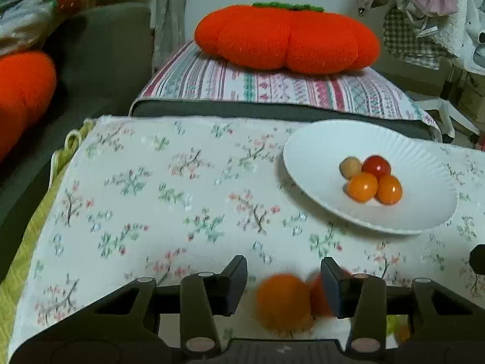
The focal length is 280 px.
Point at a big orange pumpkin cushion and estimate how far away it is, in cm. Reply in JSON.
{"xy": [299, 38], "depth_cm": 39.3}
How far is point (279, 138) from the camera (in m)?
0.39
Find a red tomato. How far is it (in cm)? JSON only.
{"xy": [376, 165], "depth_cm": 32.1}
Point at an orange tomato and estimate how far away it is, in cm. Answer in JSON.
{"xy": [362, 187], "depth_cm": 29.9}
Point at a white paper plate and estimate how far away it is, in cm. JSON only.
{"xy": [313, 152], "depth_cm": 34.2}
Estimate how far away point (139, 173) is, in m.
0.30
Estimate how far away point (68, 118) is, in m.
0.32
